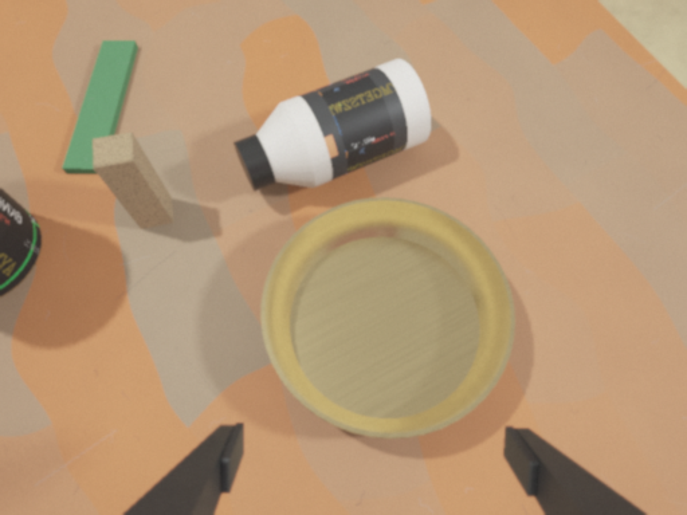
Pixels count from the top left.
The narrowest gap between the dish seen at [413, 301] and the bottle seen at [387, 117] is 0.023 m.
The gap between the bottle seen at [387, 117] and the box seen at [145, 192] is 0.046 m.
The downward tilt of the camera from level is 64°.
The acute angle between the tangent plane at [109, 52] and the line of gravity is 90°.
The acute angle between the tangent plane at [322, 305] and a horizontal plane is 0°.
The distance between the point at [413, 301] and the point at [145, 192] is 0.155 m.
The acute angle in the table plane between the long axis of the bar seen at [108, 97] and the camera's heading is 3°.
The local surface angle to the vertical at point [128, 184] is 0°.
